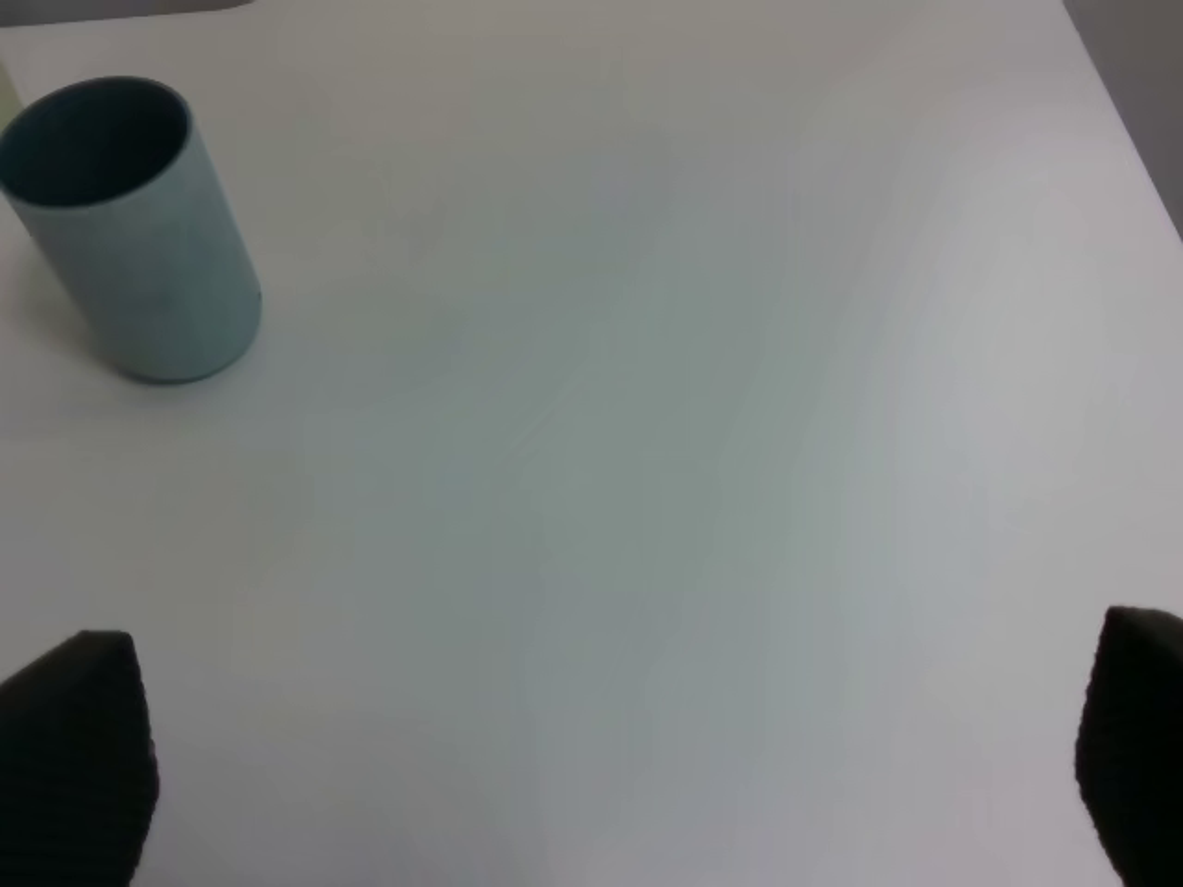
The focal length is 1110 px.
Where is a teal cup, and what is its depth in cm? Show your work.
Location: (134, 224)
Opposite edges: (50, 267), (224, 195)
Size in pixels = √((224 - 50)² + (267 - 195)²) = 188 px
Actual size ≈ 6.4 cm
Distance from the camera = focal length × actual size / size in pixels = 1110 × 6.4 / 188 = 37.8 cm
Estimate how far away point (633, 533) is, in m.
0.393
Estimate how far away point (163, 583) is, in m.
0.388
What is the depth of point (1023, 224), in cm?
47.6
